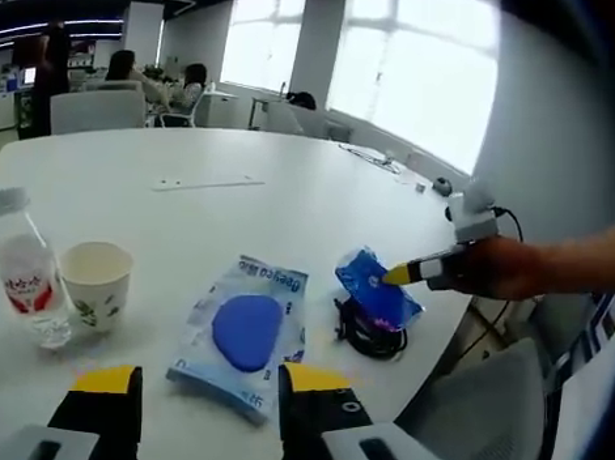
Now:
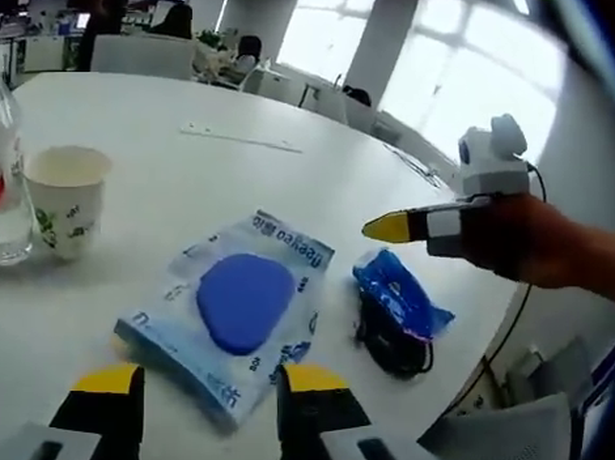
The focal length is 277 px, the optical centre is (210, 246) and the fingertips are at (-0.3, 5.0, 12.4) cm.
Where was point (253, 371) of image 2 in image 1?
[267, 380]
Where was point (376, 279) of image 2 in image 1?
[356, 275]
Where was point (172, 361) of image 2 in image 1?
[213, 387]
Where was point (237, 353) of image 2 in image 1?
[252, 370]
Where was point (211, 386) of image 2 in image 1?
[243, 397]
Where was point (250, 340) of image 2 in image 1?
[259, 359]
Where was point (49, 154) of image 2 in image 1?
[73, 255]
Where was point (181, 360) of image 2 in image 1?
[218, 384]
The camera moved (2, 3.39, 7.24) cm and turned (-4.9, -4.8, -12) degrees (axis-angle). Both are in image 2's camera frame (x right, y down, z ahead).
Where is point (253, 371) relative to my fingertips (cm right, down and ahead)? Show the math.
Same point in image 1: (267, 380)
Lens distortion: too large to triangulate
Estimated depth ~ 18.2 cm
Right of the camera ~ 3.0 cm
Down from the camera ~ 9.0 cm
Offset = (right, down, depth) - fingertips = (3.0, 9.0, 18.2) - (-0.3, 5.0, 12.4) = (3.3, 4.0, 5.8) cm
Would closing now pinch that exact spot? no
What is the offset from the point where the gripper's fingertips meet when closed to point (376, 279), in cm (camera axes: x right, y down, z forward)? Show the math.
Same point in image 1: (356, 275)
Lens distortion: too large to triangulate
Estimated depth ~ 27.6 cm
Right of the camera ~ 19.0 cm
Down from the camera ~ 3.7 cm
Offset = (right, down, depth) - fingertips = (19.0, 3.7, 27.6) - (-0.3, 5.0, 12.4) = (19.3, -1.3, 15.2) cm
Would closing now pinch that exact spot? no
